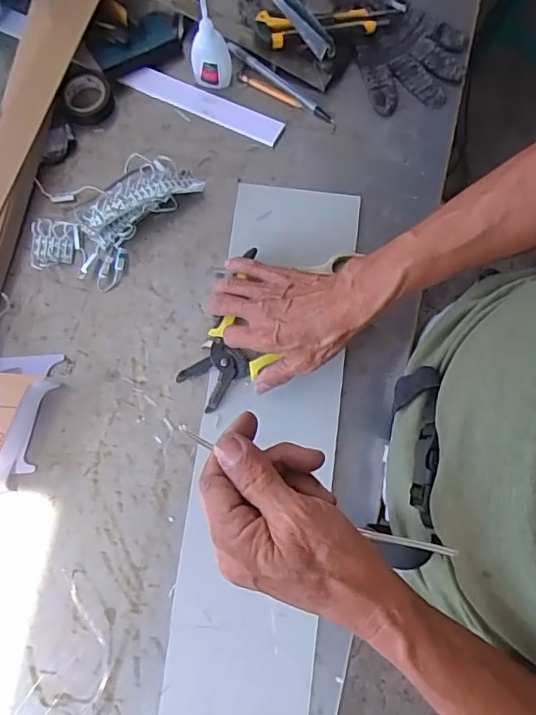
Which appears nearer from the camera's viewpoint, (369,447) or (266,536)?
(266,536)

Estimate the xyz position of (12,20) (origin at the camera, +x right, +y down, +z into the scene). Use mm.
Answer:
(-305, -401, 628)

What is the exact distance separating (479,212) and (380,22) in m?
0.354

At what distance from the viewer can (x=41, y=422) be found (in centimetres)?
55.1

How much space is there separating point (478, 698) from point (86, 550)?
0.380 m

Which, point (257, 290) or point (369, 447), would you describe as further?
point (369, 447)

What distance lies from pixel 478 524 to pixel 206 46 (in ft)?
1.780

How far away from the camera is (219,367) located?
1.780 feet

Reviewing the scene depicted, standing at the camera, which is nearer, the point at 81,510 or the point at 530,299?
the point at 530,299

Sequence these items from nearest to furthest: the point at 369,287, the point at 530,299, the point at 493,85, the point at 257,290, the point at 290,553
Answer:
the point at 290,553 → the point at 530,299 → the point at 369,287 → the point at 257,290 → the point at 493,85

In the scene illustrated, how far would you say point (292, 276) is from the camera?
1.580 feet

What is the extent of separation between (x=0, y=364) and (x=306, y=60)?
48.5 cm

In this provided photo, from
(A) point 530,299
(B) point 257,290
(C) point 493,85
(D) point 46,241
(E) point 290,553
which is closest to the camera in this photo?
(E) point 290,553

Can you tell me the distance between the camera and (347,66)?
621 mm

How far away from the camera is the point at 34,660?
0.499 metres

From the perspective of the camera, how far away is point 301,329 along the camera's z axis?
18.08 inches

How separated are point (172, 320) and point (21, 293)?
0.171 metres

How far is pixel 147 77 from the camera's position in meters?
0.617

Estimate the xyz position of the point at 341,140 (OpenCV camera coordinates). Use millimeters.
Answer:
(85, -250, 607)

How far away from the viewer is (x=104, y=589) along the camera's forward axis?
1.677 ft

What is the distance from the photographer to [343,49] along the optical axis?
61.8 cm

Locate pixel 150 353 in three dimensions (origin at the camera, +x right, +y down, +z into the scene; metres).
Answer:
(-0.125, -0.004, 0.561)

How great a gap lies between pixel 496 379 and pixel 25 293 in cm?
48.6
